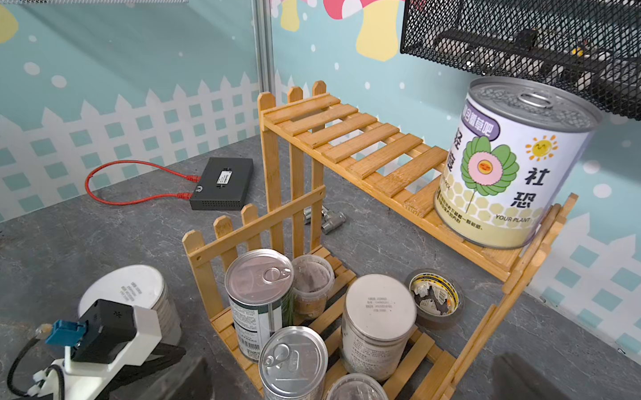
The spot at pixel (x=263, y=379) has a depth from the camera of 0.323 meters.
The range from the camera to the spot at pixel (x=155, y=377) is 0.398 meters.
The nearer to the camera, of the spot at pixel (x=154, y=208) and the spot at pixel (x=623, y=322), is the spot at pixel (x=623, y=322).
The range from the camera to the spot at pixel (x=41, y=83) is 0.603 meters.
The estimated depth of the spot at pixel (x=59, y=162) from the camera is 0.673 meters.
